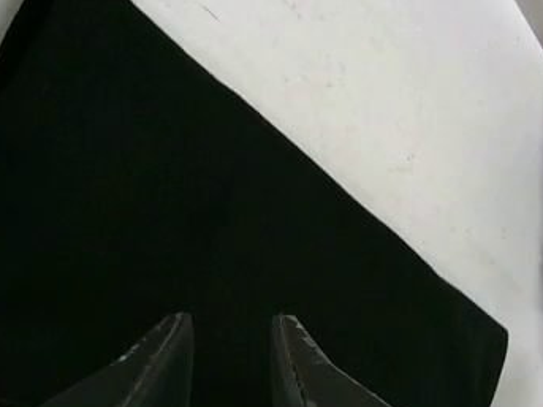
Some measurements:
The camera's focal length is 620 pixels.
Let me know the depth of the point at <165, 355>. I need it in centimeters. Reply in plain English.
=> Its depth is about 11.2 centimetres.
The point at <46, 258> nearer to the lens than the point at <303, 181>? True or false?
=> True.
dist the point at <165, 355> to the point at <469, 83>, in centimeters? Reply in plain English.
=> They're about 46.9 centimetres apart.
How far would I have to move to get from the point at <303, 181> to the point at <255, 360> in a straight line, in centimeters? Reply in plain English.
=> Around 9.8 centimetres, point to point.
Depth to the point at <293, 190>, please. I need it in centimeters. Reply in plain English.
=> Roughly 32.0 centimetres from the viewpoint.
